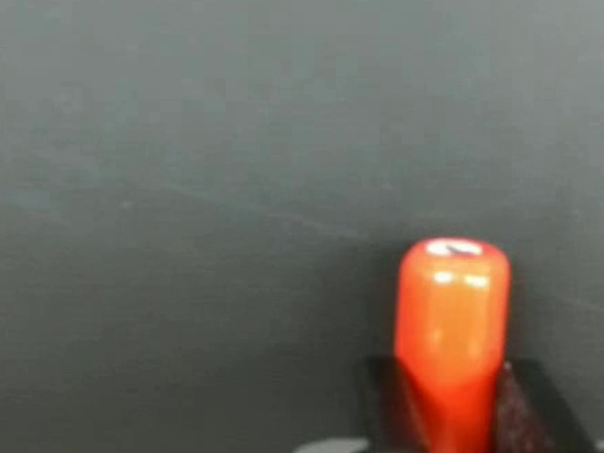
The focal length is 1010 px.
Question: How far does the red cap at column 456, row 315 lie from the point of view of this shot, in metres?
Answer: 0.161 metres from the camera.

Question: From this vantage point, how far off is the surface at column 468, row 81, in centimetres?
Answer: The camera is 17.0 centimetres from the surface at column 468, row 81.

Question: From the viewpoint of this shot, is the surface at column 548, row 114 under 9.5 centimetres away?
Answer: No

